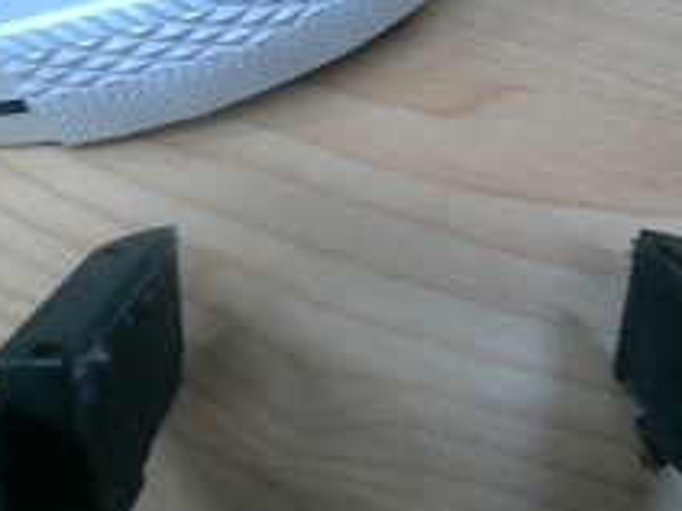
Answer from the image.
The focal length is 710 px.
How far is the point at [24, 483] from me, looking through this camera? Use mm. 65 millimetres
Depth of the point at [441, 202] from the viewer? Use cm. 12.2 centimetres
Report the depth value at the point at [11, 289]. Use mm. 114 millimetres
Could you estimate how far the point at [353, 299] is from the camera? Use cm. 11.3 centimetres
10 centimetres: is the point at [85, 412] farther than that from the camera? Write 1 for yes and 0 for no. 0
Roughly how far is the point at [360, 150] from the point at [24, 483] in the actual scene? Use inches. 3.2 inches
